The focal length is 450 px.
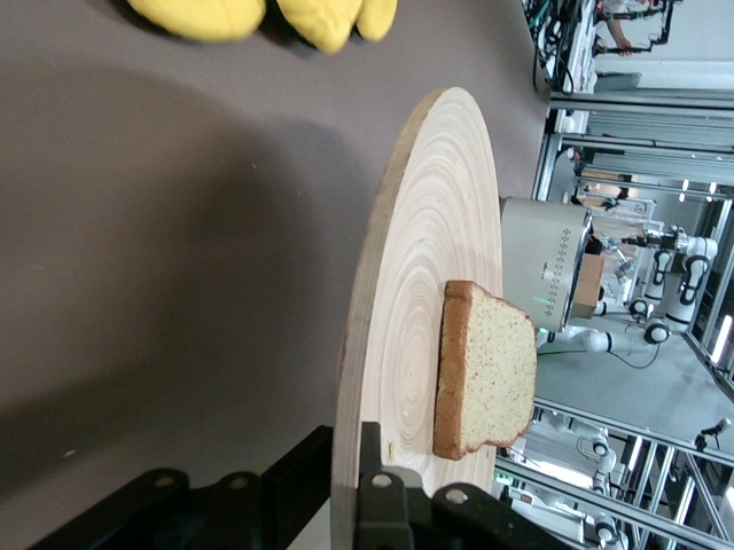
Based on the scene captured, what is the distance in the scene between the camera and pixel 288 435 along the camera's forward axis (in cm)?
35.1

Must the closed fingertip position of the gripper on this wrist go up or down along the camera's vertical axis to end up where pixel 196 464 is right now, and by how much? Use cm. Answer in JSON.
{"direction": "down", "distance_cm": 4.7}

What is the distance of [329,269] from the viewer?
13.97 inches

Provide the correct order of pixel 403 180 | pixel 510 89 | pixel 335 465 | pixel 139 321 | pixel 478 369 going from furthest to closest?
pixel 510 89
pixel 478 369
pixel 139 321
pixel 403 180
pixel 335 465

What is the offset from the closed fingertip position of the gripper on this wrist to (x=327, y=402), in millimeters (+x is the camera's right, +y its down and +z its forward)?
(-29, 49, 236)

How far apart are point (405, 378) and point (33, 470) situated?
15.5 cm

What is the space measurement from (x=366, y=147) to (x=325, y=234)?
86 millimetres

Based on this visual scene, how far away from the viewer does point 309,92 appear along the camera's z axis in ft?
0.928

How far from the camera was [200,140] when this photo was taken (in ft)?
0.705

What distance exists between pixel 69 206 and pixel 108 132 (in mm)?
33

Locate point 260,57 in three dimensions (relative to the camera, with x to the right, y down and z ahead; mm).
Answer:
(-59, -120, 239)

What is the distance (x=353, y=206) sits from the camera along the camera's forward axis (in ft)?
1.211

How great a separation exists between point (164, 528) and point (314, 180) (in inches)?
9.71

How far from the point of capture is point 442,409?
230mm

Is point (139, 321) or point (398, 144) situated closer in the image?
point (398, 144)

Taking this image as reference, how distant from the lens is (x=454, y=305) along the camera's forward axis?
0.236m

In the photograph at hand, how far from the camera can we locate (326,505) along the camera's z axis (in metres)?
0.315

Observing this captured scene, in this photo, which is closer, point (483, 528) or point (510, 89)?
point (483, 528)

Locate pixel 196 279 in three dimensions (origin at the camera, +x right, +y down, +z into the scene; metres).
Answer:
(-0.091, -0.001, 0.232)

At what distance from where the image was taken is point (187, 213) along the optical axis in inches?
8.56

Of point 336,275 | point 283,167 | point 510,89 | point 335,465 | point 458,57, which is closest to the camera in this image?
point 335,465

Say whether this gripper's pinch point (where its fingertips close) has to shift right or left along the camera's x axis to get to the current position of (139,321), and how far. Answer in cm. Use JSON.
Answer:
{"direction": "left", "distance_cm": 9.7}

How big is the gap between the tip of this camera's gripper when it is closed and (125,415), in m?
0.115

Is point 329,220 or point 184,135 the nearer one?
point 184,135

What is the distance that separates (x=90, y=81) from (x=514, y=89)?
841 millimetres

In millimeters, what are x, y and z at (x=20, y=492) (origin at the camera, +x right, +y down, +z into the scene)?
(-137, 83, 173)

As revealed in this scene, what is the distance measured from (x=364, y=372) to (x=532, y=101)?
1129 millimetres
